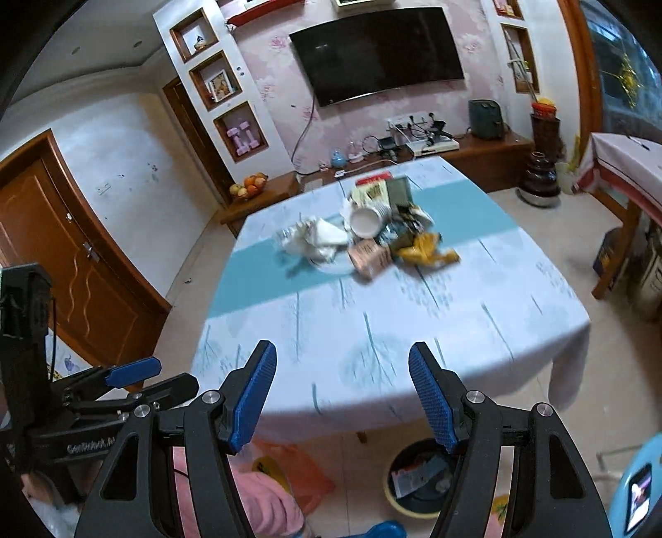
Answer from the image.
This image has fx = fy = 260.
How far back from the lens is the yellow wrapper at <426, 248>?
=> Estimated at 38.8 centimetres.
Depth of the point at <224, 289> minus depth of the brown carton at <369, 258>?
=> 14.2 centimetres farther.
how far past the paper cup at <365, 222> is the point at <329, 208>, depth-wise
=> That's about 23.6 centimetres.
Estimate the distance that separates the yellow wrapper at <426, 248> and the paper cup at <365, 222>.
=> That's roughly 10.8 centimetres.
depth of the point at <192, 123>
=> I'd estimate 225.2 centimetres.
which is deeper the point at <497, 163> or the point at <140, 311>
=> It would be the point at <140, 311>.
